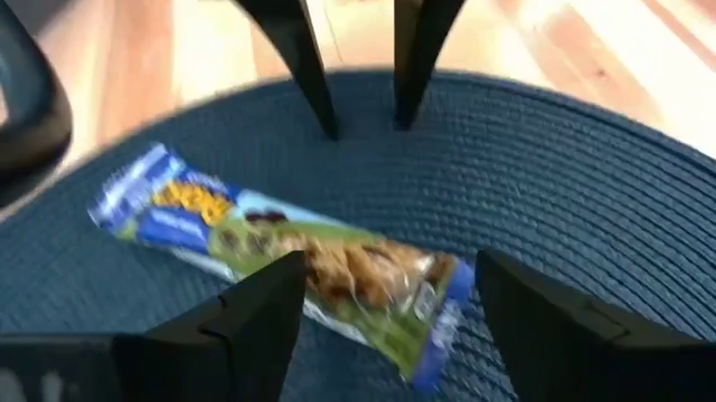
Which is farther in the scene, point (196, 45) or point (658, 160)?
point (196, 45)

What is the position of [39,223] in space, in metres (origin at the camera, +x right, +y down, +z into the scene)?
(-0.137, 0.008, 0.152)

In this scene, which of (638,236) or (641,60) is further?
(641,60)

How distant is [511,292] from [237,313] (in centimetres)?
6.1

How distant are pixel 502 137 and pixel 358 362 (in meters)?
0.110

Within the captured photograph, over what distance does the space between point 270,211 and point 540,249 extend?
0.333ft

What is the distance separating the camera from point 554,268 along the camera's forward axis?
0.421ft

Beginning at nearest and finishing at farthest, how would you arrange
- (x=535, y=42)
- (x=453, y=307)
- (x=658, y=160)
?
(x=453, y=307) < (x=658, y=160) < (x=535, y=42)

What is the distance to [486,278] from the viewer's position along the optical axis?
9.8 centimetres

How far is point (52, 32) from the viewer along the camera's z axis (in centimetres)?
21.9

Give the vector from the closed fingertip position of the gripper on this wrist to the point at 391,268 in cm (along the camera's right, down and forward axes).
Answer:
(0.0, 0.2, 1.3)

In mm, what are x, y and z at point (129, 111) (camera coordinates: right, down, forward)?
(-118, -48, 182)

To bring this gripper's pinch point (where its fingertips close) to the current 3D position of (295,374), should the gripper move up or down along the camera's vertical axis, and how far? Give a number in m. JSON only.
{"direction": "down", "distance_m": 0.036}

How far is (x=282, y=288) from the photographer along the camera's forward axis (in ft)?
0.268

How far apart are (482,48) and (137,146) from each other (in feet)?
0.585

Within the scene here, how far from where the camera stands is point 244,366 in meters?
0.064

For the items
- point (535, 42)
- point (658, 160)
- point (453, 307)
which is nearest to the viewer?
point (453, 307)

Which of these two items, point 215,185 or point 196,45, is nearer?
point 215,185

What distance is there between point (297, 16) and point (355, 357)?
0.114m

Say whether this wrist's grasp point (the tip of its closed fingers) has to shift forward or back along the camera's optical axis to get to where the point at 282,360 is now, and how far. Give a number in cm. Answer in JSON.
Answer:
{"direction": "back", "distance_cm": 2.5}

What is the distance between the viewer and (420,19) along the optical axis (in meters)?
0.125

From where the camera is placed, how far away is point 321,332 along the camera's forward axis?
0.123m

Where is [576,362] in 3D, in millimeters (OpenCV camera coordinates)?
(39, 28, 64)

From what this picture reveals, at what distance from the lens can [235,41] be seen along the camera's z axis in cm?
20.3

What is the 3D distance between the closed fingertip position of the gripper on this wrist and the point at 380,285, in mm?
14

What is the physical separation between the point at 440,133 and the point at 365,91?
4.3 centimetres

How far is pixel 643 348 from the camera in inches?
2.02
